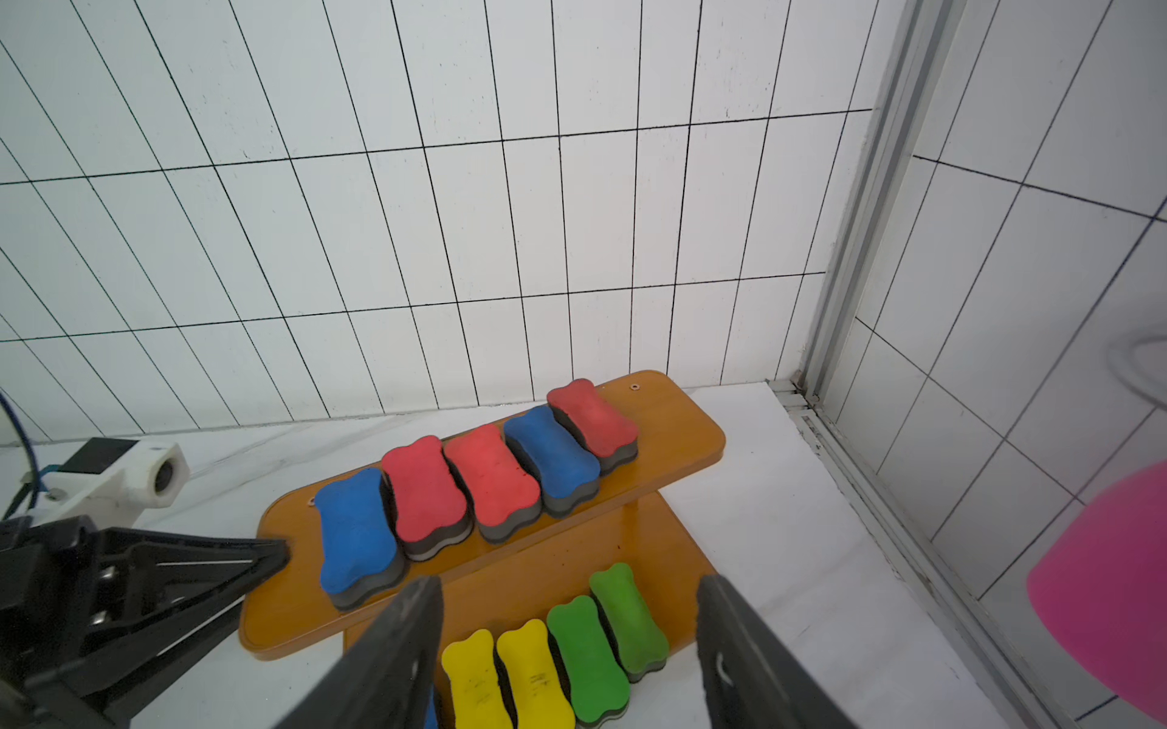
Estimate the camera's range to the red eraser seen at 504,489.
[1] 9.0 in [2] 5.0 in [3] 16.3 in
[1] 9.0 in
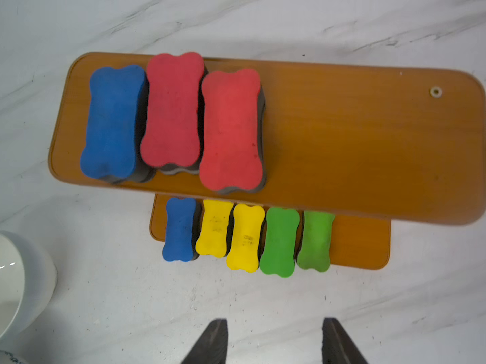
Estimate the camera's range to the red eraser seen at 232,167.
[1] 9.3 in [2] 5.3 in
[2] 5.3 in
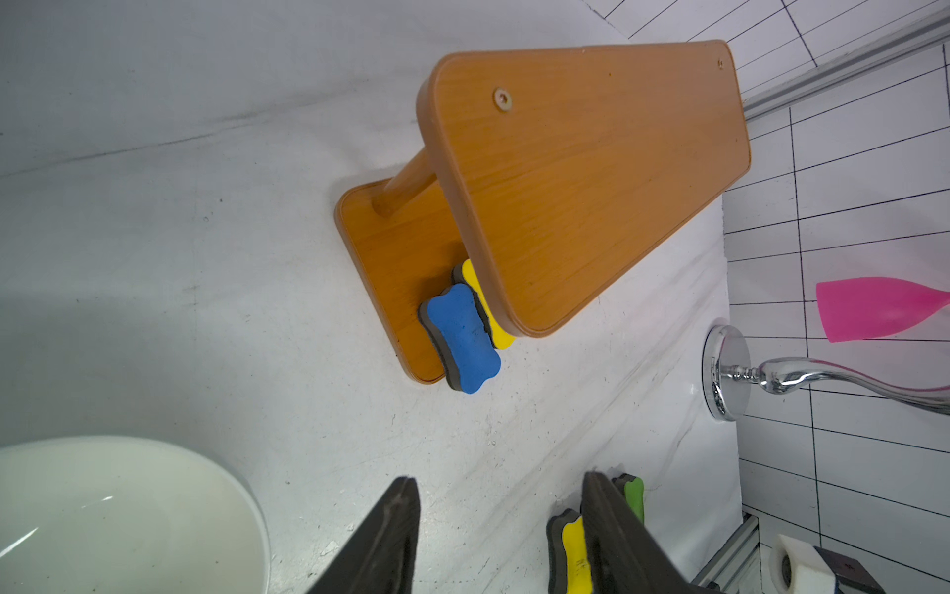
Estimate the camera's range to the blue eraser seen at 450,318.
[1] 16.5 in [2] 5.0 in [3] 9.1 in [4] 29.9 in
[3] 9.1 in
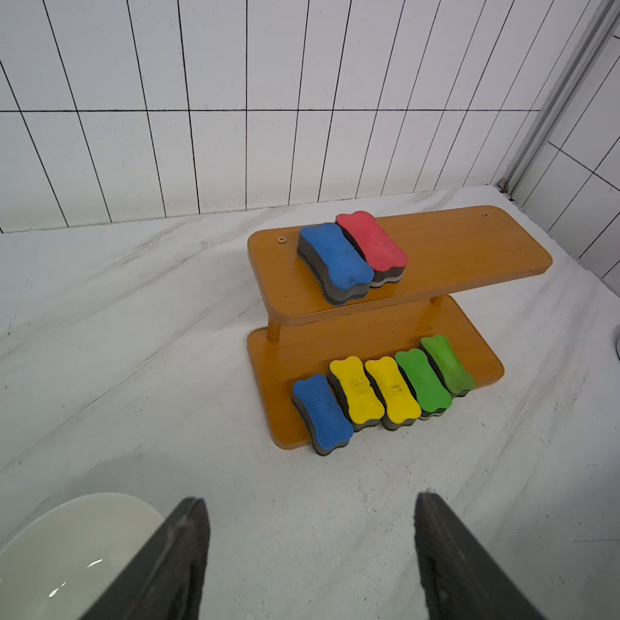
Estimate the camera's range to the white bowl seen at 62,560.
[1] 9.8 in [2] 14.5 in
[1] 9.8 in
